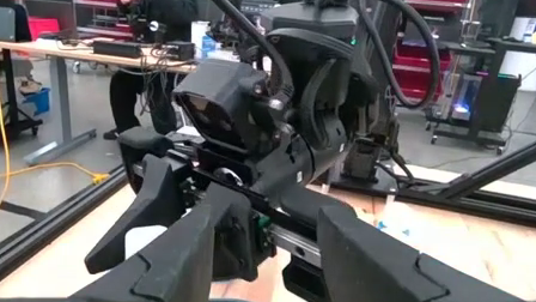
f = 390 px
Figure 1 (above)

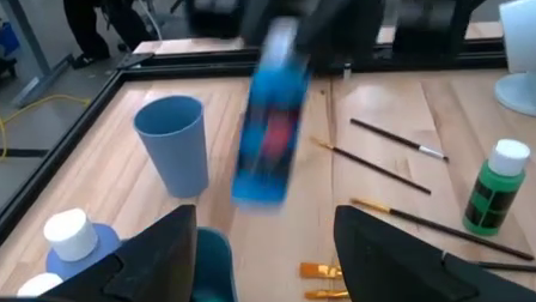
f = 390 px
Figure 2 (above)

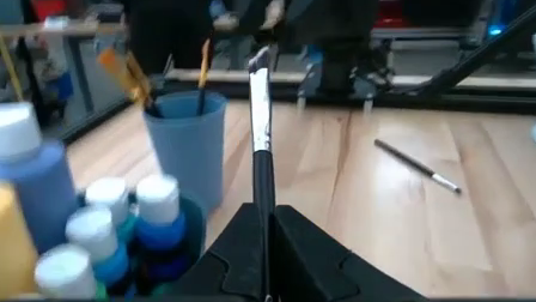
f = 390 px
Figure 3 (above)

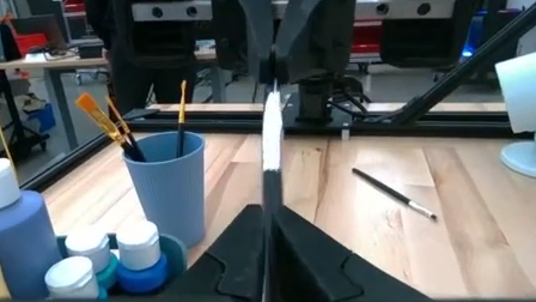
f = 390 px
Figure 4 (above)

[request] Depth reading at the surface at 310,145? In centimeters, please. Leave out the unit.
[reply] 63.2
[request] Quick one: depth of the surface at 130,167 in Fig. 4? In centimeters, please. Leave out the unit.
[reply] 35.9
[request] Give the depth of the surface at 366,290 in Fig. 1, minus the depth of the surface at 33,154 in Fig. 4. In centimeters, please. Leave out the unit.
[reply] -286.8
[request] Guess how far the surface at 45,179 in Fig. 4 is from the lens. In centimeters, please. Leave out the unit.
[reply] 54.1
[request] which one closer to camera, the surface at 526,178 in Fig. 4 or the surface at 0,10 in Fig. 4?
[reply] surface at 526,178 in Fig. 4
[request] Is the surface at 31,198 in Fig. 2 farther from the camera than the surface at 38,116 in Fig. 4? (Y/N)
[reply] N.
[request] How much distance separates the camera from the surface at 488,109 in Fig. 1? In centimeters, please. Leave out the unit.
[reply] 374.4
